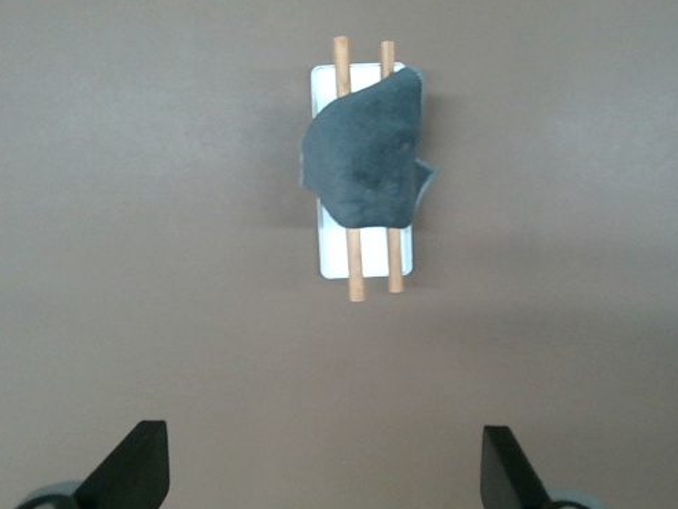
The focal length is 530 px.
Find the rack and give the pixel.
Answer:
(363,255)

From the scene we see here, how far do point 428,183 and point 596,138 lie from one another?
0.659 feet

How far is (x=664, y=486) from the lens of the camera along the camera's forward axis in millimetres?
650

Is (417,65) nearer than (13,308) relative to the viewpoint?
Yes

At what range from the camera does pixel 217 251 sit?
0.632m

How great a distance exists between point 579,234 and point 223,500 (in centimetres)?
54.5

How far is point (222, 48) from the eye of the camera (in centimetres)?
60.2

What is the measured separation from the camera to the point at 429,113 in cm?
60.4

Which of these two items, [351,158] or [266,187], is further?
[266,187]

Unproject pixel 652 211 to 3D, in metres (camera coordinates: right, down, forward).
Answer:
(0.369, -0.051, 0.609)

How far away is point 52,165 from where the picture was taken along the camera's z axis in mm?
624

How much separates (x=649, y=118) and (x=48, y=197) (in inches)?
27.61

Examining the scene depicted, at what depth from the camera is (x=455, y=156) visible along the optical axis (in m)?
0.610

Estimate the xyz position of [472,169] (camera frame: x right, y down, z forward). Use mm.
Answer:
(155, -98, 611)

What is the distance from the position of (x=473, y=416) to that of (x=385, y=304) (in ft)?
0.582

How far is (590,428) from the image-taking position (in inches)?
25.43

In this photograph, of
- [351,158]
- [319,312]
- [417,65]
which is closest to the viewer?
[351,158]

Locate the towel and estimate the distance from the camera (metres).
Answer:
(363, 165), 0.484 metres

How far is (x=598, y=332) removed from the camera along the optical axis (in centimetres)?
63.0
